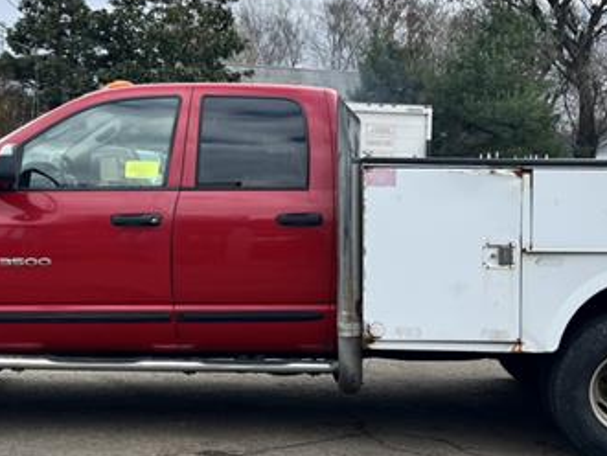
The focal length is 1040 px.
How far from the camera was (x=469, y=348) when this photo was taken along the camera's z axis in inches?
223

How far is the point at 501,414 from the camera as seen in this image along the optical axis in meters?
7.04

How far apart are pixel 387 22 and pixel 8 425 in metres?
31.5

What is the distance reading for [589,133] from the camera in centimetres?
3779

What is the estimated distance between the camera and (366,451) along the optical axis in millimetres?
6064

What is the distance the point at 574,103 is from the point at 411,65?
19.3 metres

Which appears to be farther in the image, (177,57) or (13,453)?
(177,57)

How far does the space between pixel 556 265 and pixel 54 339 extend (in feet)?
9.38

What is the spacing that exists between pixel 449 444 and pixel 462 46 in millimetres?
27170

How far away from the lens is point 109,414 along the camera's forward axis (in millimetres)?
6846

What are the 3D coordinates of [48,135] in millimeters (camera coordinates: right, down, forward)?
(-1465, -535, 6088)

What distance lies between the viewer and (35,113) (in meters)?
34.4

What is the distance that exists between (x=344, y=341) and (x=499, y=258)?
950 millimetres

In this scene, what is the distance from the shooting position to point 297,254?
5.92m

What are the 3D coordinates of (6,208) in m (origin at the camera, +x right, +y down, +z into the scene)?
(-1.68, -0.11, 5.99)

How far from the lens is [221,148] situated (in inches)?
240

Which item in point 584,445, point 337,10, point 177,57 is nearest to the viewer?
point 584,445

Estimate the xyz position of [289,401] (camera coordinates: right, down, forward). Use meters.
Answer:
(-0.09, 1.21, 7.25)

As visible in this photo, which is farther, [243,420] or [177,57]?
[177,57]

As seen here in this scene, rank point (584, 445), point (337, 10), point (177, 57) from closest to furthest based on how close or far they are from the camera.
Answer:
1. point (584, 445)
2. point (177, 57)
3. point (337, 10)

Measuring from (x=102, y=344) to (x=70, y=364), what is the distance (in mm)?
207

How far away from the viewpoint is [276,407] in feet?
23.2

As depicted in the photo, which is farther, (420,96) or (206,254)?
(420,96)
